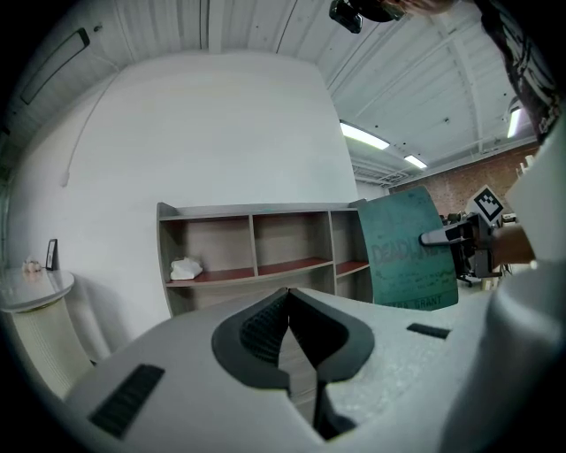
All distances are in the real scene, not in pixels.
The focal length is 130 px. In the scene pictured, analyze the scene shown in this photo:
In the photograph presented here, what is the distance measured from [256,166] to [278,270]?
1.515ft

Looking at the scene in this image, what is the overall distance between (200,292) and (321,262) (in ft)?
1.696

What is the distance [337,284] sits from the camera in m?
0.662

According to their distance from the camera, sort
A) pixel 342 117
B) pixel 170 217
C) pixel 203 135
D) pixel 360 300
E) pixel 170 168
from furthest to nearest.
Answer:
1. pixel 342 117
2. pixel 360 300
3. pixel 203 135
4. pixel 170 168
5. pixel 170 217

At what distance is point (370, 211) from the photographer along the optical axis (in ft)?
0.890

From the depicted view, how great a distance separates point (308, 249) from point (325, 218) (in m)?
0.174

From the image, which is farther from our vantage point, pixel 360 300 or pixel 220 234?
pixel 360 300

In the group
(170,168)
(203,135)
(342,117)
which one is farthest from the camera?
(342,117)

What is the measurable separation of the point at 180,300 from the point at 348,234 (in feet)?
2.772

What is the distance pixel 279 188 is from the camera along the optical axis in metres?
0.607

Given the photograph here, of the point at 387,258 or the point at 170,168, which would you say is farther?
the point at 170,168

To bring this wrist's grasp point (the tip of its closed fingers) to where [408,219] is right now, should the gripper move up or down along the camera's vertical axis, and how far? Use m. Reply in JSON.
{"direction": "up", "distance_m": 0.064}

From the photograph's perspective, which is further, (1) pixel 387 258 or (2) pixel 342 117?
(2) pixel 342 117

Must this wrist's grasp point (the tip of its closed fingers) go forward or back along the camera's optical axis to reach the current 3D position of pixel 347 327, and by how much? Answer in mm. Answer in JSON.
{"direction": "back", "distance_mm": 61}

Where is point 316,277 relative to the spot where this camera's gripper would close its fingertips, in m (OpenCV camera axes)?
(0.145, 0.205, 0.513)

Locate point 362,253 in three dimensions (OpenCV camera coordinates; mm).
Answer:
(413, 152, 649)

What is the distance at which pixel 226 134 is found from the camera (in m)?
0.544

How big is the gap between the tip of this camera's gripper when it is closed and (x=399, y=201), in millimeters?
283

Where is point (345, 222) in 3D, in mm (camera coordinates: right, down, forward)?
(335, -15, 704)

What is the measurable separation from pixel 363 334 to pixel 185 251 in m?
0.607

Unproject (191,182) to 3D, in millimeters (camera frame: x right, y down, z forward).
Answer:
(-397, -181, 485)

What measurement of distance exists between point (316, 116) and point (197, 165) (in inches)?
30.96

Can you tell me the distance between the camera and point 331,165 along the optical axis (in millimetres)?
719

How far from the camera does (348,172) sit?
760 millimetres

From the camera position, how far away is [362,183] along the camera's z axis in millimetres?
4165

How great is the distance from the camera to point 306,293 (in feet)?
0.302

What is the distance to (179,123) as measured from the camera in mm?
466
